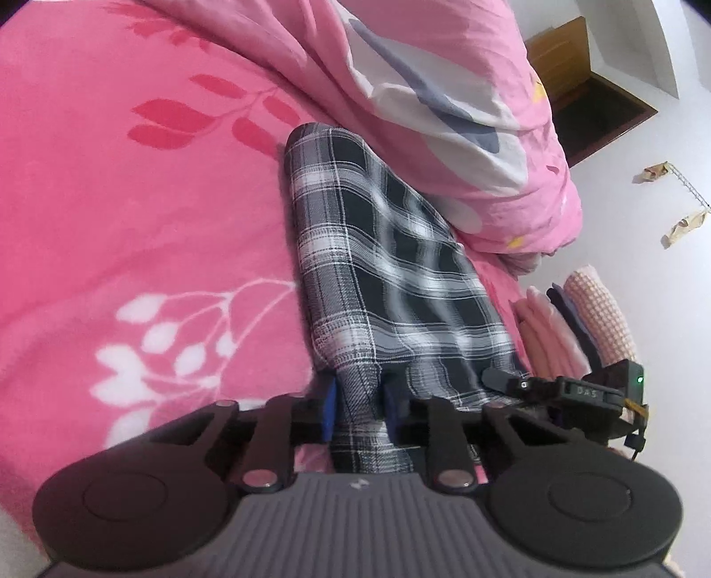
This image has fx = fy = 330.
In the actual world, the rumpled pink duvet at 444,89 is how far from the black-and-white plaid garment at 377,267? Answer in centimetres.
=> 28 centimetres
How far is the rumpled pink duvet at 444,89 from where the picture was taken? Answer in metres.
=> 0.32 metres
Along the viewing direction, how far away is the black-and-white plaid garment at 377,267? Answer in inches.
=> 8 inches
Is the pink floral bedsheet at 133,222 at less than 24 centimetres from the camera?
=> Yes
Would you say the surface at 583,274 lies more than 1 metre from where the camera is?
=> No
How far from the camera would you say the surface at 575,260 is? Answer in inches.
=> 61 inches
